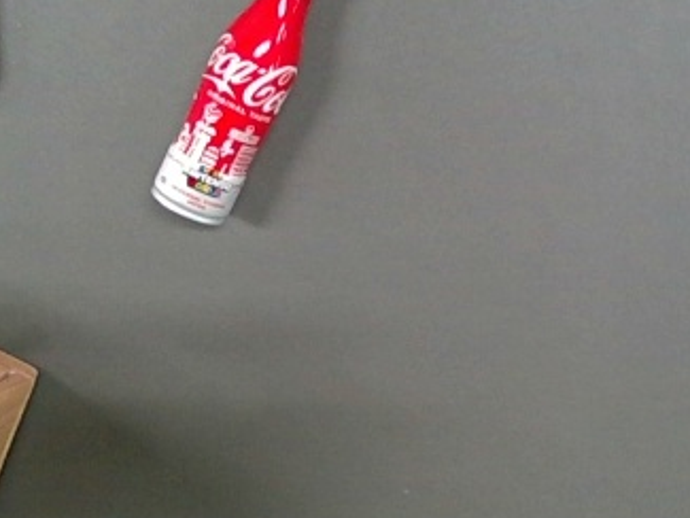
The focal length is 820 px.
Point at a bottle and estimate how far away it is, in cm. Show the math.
Location: (251, 66)
Edges: (209, 61), (286, 99)
Size in pixels = √((286 − 209)² + (99 − 61)²) = 86 px
Real size ≈ 5.1 cm
Depth = focal length × real size ÷ size in pixels = 820 × 5.1 ÷ 86 = 48.6 cm
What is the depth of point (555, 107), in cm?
54.1
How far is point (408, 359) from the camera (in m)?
0.586
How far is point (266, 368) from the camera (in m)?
0.593
